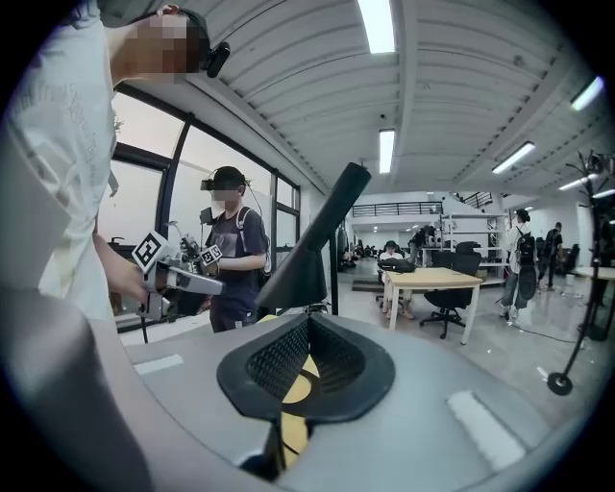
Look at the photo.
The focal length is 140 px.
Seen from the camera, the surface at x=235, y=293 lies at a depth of 78 cm.
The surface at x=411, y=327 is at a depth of 156 cm.
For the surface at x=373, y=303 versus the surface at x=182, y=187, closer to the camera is the surface at x=182, y=187.
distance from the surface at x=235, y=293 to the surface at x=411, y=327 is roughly 214 cm
